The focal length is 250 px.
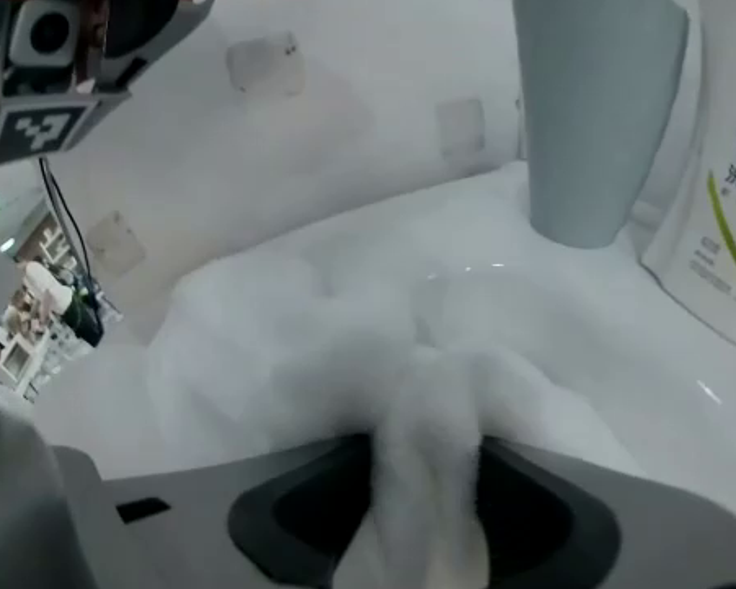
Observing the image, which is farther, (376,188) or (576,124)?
(376,188)

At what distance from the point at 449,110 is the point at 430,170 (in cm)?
6.5

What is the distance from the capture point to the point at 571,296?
3.31 inches

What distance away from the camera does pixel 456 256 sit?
12.4 centimetres

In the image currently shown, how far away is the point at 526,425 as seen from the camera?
0.221ft

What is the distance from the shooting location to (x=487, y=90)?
7.87 inches

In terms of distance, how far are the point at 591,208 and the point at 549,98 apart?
2.17 inches

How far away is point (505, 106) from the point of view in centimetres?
21.0

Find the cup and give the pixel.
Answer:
(593, 105)

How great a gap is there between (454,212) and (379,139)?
0.11 m

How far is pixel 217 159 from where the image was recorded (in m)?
0.19

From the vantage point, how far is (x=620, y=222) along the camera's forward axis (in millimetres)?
81

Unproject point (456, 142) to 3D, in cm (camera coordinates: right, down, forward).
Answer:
(8.4, -16.0, 22.4)

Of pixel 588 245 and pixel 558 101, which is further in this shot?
pixel 588 245

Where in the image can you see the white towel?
(426, 415)

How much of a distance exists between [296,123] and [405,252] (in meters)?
0.15

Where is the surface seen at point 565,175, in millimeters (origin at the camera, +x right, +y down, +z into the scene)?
(89, -59, 86)

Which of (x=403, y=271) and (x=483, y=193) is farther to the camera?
(x=483, y=193)

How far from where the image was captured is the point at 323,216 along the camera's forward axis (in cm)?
23.3
